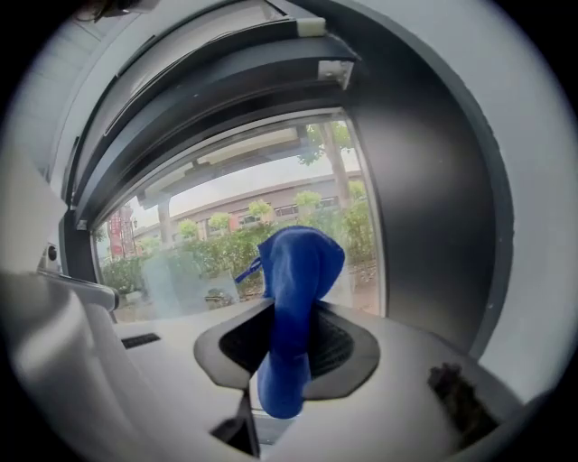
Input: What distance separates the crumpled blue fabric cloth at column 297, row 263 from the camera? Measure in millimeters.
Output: 91
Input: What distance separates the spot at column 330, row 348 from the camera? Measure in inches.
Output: 2.5
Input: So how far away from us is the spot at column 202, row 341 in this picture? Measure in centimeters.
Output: 4.4
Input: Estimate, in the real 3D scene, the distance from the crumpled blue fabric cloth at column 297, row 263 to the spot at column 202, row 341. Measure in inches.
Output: 2.7
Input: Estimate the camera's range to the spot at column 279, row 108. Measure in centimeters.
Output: 13.2
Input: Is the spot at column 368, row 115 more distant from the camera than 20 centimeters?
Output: no
